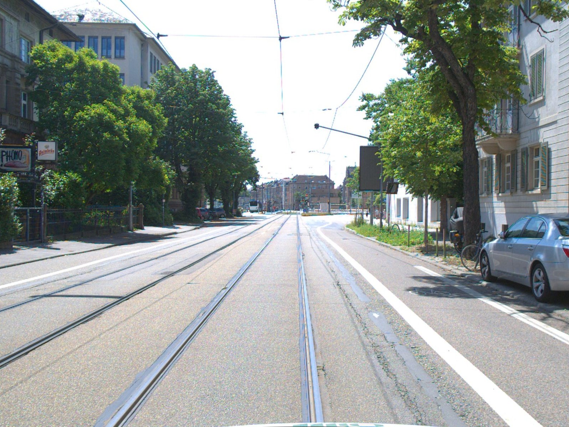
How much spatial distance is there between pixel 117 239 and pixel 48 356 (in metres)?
25.3

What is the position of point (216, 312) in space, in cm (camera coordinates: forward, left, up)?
(893, 105, -146)

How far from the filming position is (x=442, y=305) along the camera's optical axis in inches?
375

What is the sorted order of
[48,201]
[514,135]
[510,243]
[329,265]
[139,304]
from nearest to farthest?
[139,304] < [510,243] < [329,265] < [514,135] < [48,201]

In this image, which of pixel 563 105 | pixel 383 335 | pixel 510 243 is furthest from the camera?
pixel 563 105

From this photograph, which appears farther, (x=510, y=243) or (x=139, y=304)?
(x=510, y=243)

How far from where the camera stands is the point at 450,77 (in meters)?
15.8

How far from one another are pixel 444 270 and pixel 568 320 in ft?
21.9

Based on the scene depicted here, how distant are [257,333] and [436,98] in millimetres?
12165

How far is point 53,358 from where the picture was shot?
5.91m

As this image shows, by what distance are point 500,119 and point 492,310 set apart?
18.1 meters

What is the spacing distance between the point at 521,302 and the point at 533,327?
241 cm

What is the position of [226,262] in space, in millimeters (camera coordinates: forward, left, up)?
(16865, 1697, -1371)

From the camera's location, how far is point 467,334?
289 inches

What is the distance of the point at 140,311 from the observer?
8.74m

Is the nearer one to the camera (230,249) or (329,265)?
(329,265)

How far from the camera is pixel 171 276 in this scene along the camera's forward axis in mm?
13519

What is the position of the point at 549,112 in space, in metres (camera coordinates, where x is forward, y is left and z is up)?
(20.48, -9.62, 3.48)

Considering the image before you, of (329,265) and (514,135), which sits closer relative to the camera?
(329,265)

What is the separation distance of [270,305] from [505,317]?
12.0 ft

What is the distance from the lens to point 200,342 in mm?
6754

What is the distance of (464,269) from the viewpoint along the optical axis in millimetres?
15053

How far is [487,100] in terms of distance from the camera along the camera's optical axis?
15931 mm
